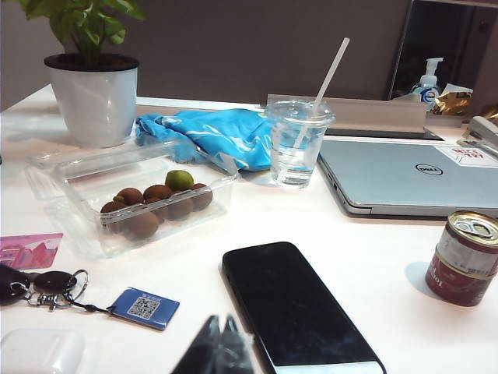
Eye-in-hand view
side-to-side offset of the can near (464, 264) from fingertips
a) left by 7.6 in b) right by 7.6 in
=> b) right by 7.6 in
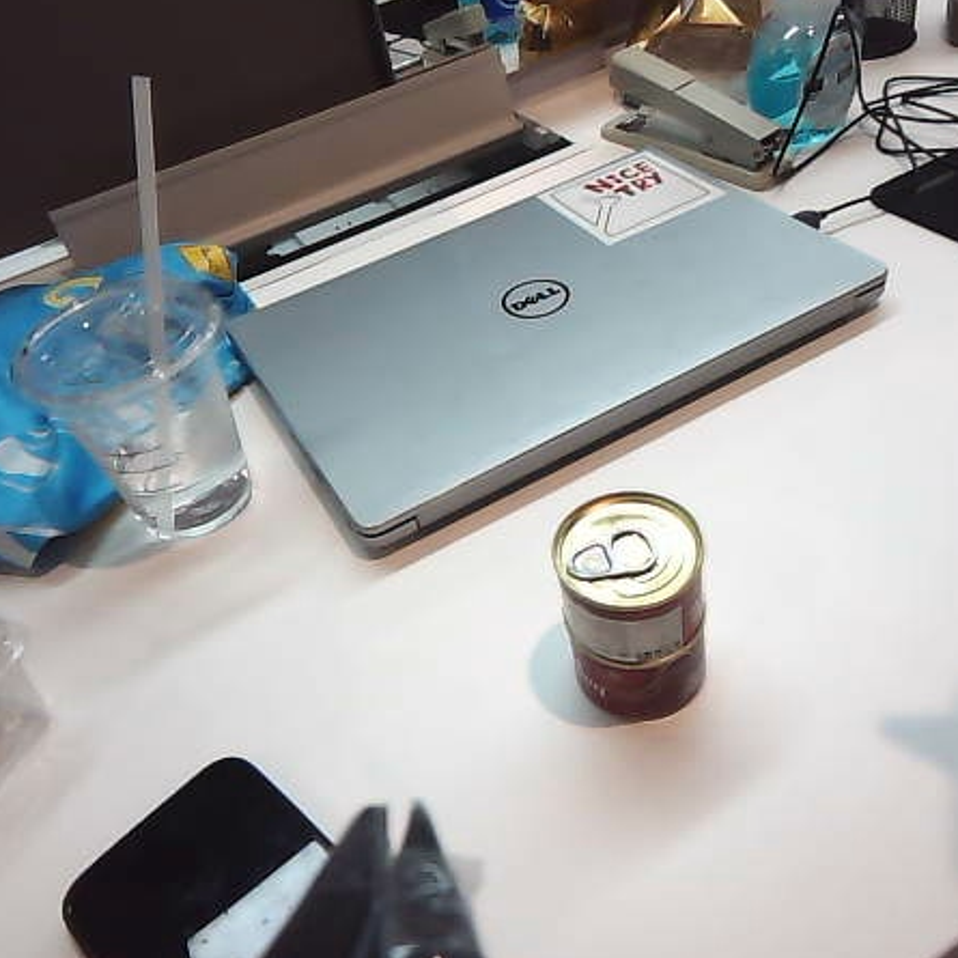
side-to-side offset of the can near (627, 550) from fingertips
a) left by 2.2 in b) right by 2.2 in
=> b) right by 2.2 in
